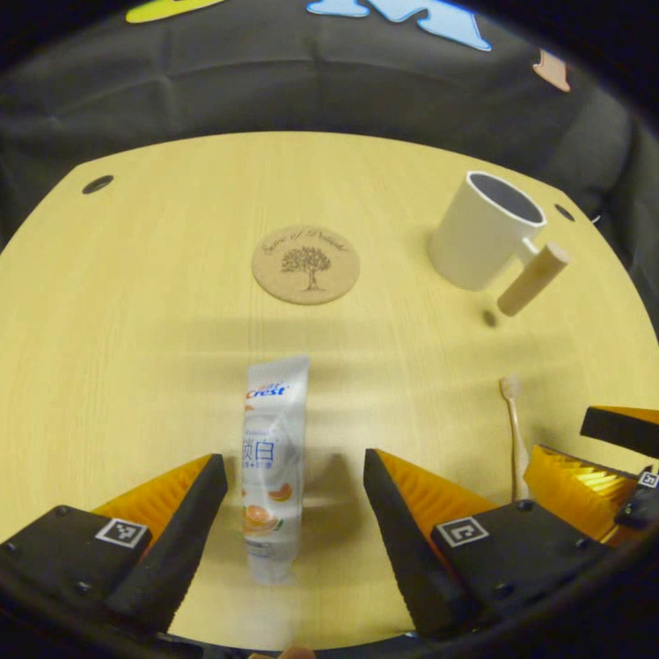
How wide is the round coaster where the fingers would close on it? 9.2 cm
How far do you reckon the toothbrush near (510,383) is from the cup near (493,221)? 15.0 cm
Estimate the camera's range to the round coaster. 24.0 cm
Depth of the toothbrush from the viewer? 19.6 cm
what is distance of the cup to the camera 16.9 cm
